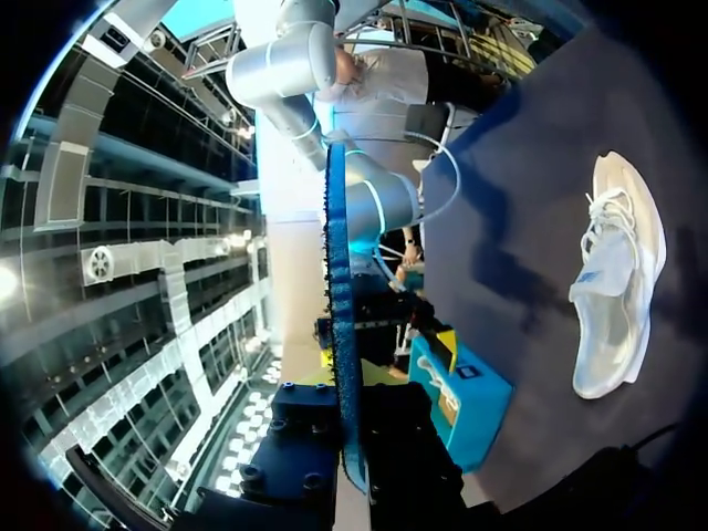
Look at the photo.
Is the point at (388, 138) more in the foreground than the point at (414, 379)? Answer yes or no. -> No
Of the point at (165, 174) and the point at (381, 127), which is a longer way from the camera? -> The point at (165, 174)
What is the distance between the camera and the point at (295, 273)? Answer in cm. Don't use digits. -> Two hundred forty-four centimetres
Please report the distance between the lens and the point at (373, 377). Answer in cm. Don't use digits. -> Nine centimetres
